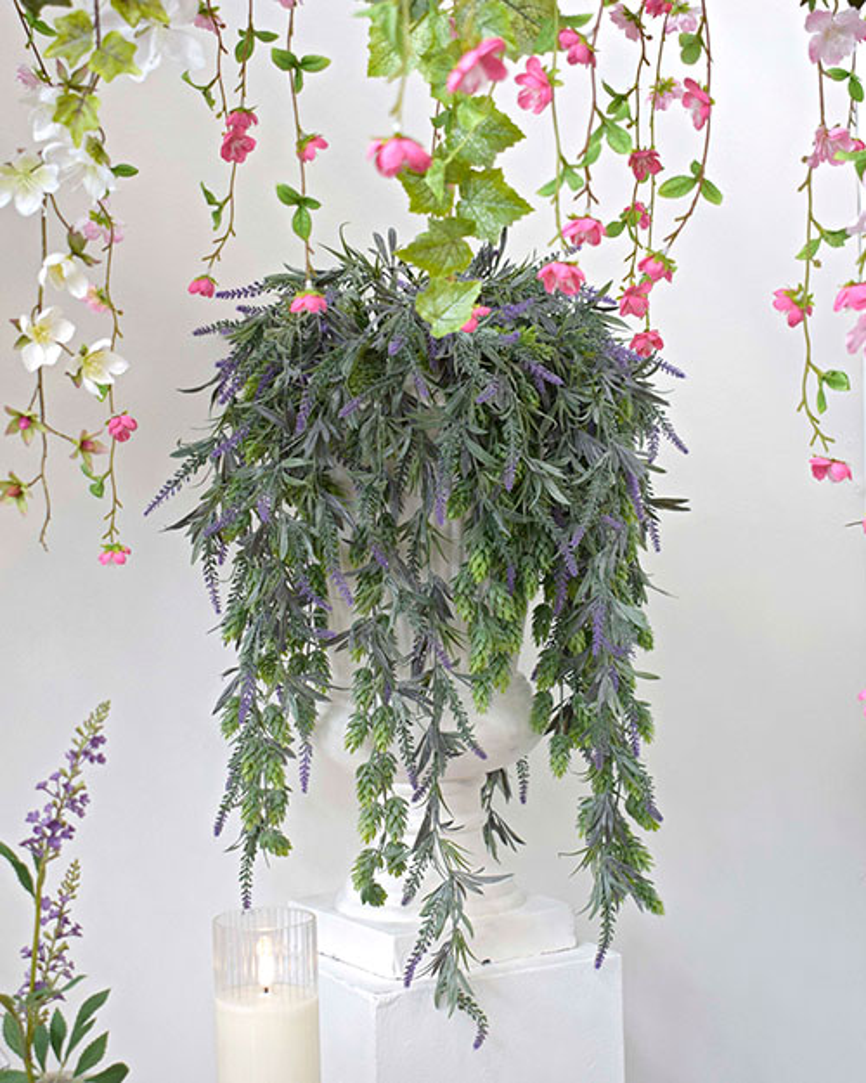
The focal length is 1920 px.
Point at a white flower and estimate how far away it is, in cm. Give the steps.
Pixel: (82, 170)
Edges: (49, 144), (111, 191)
Size in the image = sqrt((111 - 49)^2 + (191 - 144)^2) = 78 px
Real size ≈ 6.6 cm
Depth = focal length * real size / size in the image = 1920 * 6.6 / 78 = 162.5 cm
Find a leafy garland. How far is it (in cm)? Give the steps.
Pixel: (359, 541)
Edges: (394, 243), (484, 1033)
Size in the image = sqrt((484 - 394)^2 + (1033 - 243)^2) = 795 px
Real size ≈ 86.3 cm
Depth = focal length * real size / size in the image = 1920 * 86.3 / 795 = 208.4 cm
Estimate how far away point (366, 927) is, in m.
2.20
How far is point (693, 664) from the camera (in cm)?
286.0
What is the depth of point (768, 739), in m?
2.94
